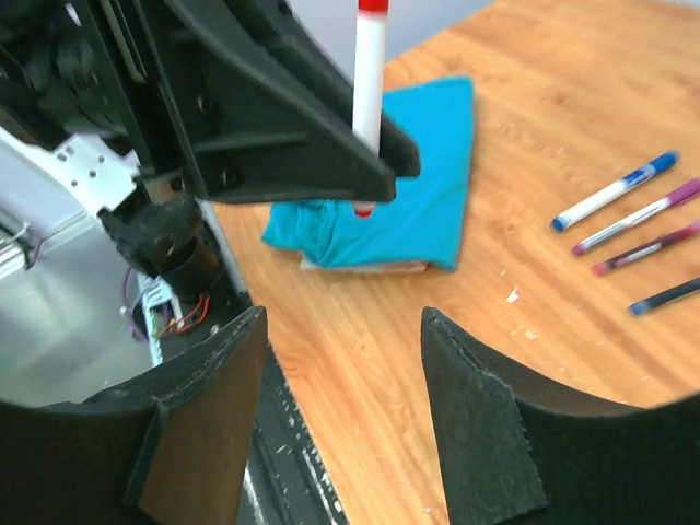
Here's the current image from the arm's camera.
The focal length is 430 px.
Which way is the teal cloth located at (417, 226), left or right of the gripper jaws?
Going by the photo, right.
Side offset from my fingertips to the blue-capped pen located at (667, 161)?
From here, 32.9 cm to the right.
Robot, how far forward along the gripper's pointing direction is the blue-capped pen from your fingertips?
Something like 26.9 cm.
